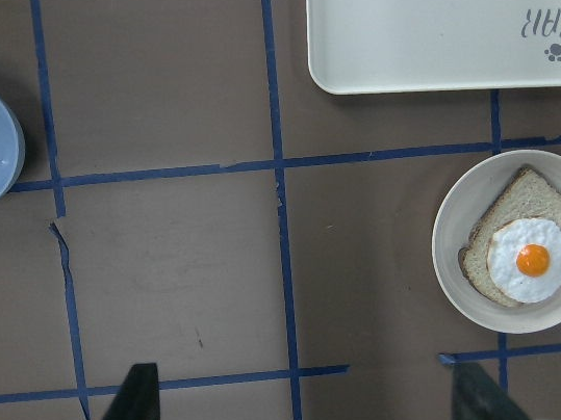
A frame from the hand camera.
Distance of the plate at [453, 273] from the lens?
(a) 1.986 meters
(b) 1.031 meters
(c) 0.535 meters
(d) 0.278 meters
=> (c)
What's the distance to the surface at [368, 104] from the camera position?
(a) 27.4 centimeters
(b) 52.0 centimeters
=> (b)
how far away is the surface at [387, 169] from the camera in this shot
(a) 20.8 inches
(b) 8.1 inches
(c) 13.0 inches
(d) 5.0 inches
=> (a)
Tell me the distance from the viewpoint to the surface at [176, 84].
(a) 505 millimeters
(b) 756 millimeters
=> (a)
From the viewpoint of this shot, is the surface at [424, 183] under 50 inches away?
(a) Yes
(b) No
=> (a)
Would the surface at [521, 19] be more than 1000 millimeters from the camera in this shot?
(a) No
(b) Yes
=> (a)
